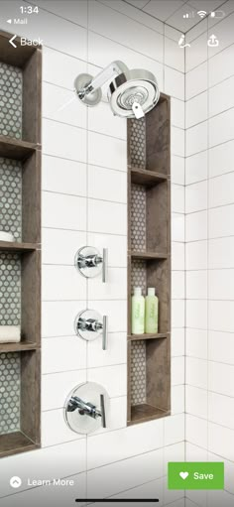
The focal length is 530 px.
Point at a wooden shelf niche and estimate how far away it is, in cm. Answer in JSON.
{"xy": [149, 261], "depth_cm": 210.7}
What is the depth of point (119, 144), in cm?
190.2
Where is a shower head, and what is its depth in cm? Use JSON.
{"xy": [121, 89], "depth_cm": 155.0}
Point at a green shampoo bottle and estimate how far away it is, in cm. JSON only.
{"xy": [152, 312], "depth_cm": 201.4}
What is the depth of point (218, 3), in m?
1.462
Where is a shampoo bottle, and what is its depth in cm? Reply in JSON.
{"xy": [138, 312], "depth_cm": 196.1}
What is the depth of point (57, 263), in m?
1.740
